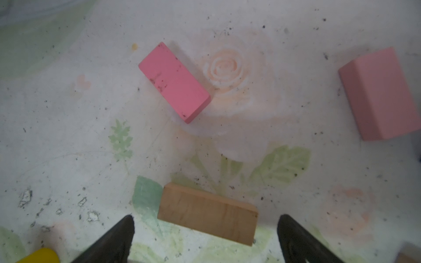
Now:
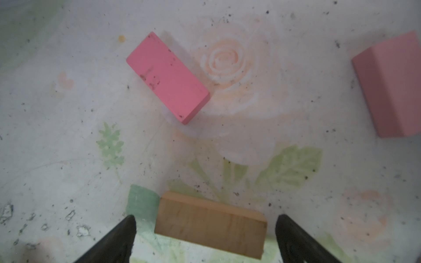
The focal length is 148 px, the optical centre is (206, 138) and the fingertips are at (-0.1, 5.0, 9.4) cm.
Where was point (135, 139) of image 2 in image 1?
[143, 135]
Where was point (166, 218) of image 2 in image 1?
[168, 205]
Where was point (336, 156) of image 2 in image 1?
[324, 156]
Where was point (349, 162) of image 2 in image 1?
[335, 162]
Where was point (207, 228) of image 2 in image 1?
[204, 216]
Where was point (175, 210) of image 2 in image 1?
[176, 198]
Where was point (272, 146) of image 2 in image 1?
[265, 145]
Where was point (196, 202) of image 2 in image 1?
[195, 192]
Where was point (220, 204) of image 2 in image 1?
[217, 196]
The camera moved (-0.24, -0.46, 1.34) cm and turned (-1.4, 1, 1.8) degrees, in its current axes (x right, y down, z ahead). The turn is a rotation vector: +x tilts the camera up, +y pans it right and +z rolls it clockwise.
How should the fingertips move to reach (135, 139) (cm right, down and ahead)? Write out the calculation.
Match in image 1: (143, 135)
Lens distortion: small
Without the rotation = (143, 135) rotated by (1.4, -1, -1.8) degrees = (140, 133)
Disparity in y = 133 - 139 = -6 px, too small to triangulate
Depth by eye: about 12.0 cm
Right of the camera = (x - centre x) * depth / focal length = (135 - 206) * 12.0 / 148 = -5.8 cm
Down from the camera = (y - centre y) * depth / focal length = (139 - 138) * 12.0 / 148 = 0.1 cm
Offset = (right, down, depth) - fingertips = (-5.8, 0.1, 12.0) - (-0.1, 5.0, 9.4) = (-5.7, -4.9, 2.6) cm
Between the fingers? no
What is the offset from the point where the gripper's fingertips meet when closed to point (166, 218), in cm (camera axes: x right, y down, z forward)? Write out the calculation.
Match in image 1: (168, 205)
Lens distortion: small
Without the rotation = (168, 205) rotated by (1.4, -1, -1.8) degrees = (168, 202)
Disparity in y = 202 - 218 = -16 px
Pixels from centre = 202 - 138 = 64 px
Depth = (focal length * move down - pixels from centre * move ahead) / disparity = (148 * (-0.46) - 64 * 1.34) / (-16) = (-68.08 - 85.76) / (-16) = -153.84 / (-16) = 9.6 cm
Right of the camera: about -2.6 cm
Down from the camera: about 4.8 cm
Offset = (right, down, depth) - fingertips = (-2.6, 4.8, 9.6) - (-0.1, 5.0, 9.4) = (-2.5, -0.2, 0.2) cm
Between the fingers? maybe
